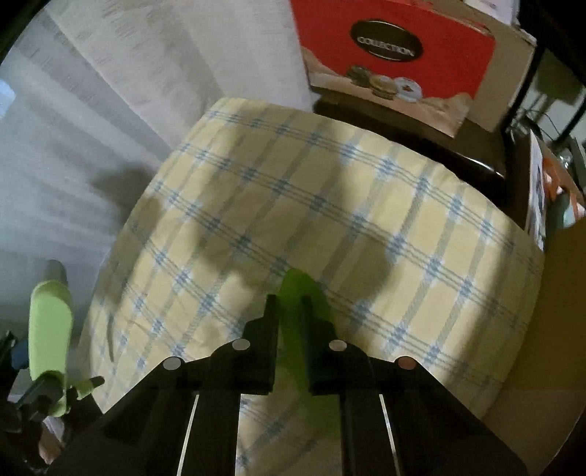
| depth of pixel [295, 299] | 128 millimetres |
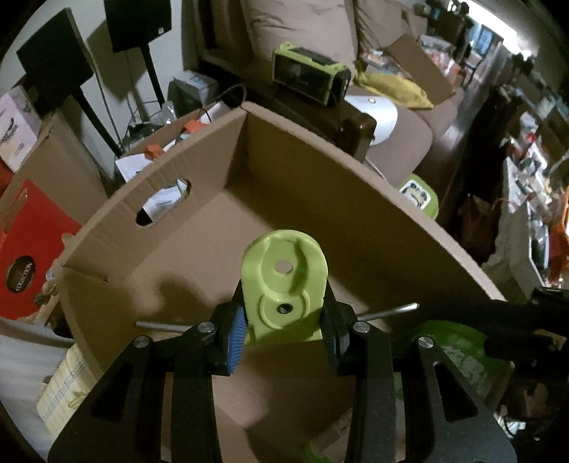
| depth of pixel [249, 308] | 92 millimetres |
